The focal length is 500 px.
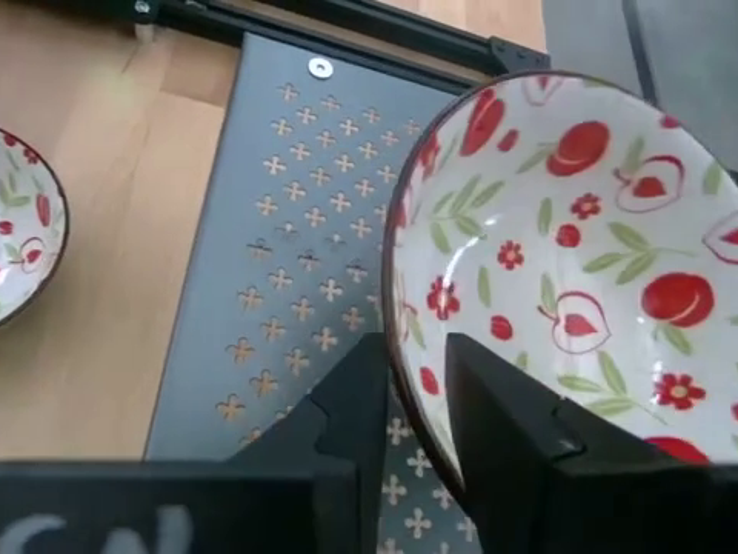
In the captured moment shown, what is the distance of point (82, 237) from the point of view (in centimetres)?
28.9

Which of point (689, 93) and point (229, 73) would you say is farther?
point (689, 93)

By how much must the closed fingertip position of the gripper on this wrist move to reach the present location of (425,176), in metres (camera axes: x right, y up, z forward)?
(0.005, 0.043, 0.010)

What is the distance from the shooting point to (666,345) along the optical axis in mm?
148

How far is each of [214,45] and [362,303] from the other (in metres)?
0.300

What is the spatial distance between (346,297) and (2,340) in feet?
0.695

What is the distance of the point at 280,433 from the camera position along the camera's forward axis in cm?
6.2

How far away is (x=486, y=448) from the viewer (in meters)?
0.074

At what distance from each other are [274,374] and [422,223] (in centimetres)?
5.9

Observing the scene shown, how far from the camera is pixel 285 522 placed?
0.036 meters

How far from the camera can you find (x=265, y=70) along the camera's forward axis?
0.592 feet

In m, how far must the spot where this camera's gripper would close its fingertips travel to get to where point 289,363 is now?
0.048

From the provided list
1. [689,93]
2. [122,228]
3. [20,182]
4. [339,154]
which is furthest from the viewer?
[689,93]

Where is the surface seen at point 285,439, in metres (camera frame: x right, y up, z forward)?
(-0.010, -0.020, 0.060)

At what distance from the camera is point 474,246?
146 millimetres

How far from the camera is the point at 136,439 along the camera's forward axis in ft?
0.853

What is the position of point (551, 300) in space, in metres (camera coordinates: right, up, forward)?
(0.055, -0.007, 0.152)

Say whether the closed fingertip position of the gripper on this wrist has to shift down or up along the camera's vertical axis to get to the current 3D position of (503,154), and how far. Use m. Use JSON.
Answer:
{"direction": "up", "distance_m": 0.053}

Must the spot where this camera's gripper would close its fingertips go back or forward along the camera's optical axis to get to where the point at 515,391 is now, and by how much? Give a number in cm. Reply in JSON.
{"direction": "back", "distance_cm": 3.3}

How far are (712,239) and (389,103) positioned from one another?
0.388ft

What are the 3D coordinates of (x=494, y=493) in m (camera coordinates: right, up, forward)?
(0.018, -0.031, 0.071)

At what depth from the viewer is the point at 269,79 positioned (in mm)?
180

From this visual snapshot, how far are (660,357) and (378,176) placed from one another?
107 mm

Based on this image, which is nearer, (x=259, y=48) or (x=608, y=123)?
(x=608, y=123)

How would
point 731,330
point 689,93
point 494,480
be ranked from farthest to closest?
point 689,93 → point 731,330 → point 494,480

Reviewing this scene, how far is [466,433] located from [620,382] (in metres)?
0.086
